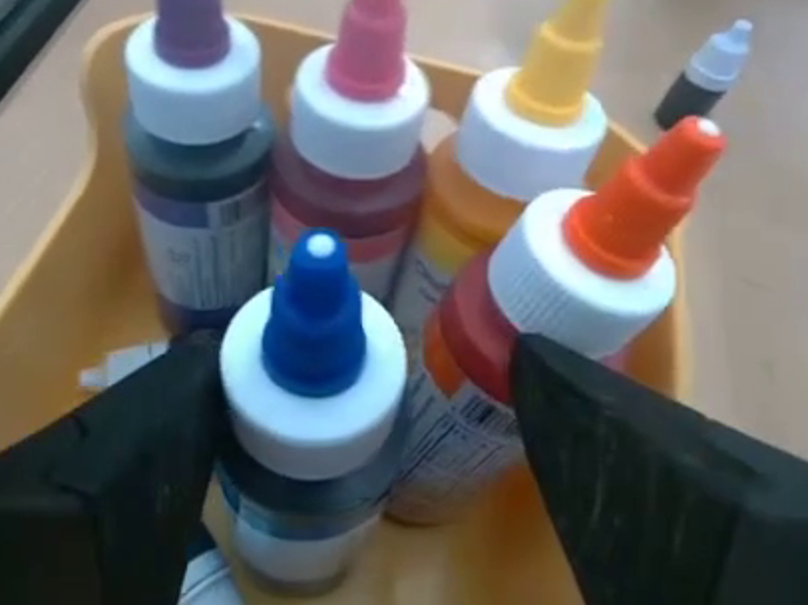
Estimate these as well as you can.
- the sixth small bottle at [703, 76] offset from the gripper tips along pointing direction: 17 cm.
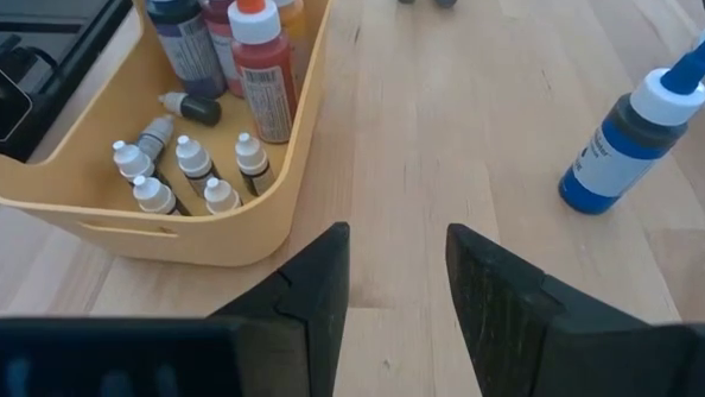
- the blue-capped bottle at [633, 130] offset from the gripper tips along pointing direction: 9 cm.
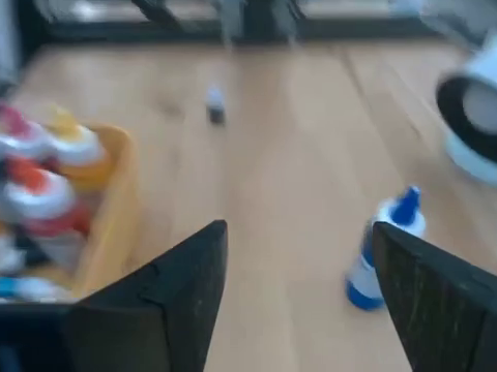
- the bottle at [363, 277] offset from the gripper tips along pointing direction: 10 cm.
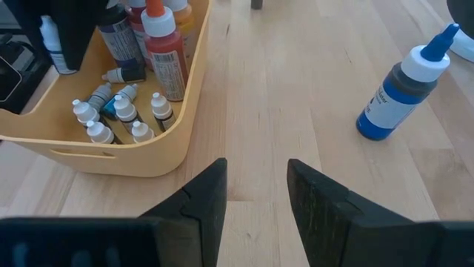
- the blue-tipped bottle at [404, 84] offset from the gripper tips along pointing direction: 9 cm.
